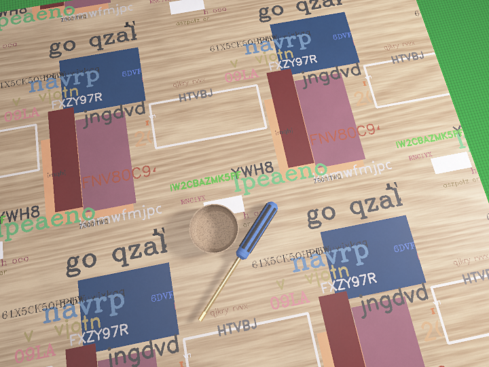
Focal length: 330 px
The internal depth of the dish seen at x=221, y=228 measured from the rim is 0.017m.
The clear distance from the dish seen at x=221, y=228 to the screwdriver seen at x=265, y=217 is 0.007m.
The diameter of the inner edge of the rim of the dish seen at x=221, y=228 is 0.050m.
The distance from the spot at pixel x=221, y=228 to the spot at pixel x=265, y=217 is 0.051m.
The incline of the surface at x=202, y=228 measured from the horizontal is 0°.
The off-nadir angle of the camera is 12°.
